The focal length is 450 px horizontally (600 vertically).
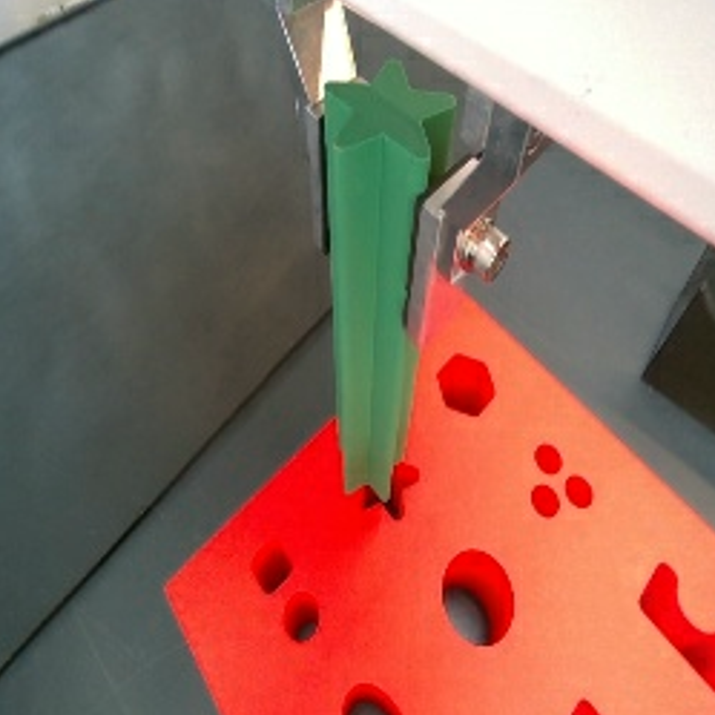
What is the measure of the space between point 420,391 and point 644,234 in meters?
0.281

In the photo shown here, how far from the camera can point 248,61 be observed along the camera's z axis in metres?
0.323

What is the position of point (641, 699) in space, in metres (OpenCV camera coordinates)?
(0.129, 0.116, 0.203)

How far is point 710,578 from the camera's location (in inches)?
8.90

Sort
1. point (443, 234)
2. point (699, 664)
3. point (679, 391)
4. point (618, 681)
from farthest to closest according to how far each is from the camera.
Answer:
point (679, 391), point (699, 664), point (618, 681), point (443, 234)

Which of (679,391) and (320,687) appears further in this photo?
(679,391)

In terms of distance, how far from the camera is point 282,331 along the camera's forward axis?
345mm

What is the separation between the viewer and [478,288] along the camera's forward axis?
38.3 cm

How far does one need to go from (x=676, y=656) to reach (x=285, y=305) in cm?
28.1

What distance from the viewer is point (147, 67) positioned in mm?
287

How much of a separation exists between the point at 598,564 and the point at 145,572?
263 millimetres

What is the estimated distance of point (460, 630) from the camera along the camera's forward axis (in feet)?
0.839

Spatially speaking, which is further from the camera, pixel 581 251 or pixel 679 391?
pixel 581 251

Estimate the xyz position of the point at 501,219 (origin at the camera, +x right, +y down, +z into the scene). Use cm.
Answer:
(13.5, -9.7, 42.3)

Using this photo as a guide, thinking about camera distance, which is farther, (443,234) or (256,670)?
(256,670)

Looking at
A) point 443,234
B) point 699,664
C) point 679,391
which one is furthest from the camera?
point 679,391

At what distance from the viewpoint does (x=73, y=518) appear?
0.268m

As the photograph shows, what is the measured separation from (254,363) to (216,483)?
0.070 meters

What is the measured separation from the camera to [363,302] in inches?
6.04

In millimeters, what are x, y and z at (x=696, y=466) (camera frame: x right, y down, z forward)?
(233, 56, 308)

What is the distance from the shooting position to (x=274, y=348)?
34.2 cm

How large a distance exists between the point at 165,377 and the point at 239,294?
0.068m

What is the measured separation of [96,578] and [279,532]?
133 millimetres
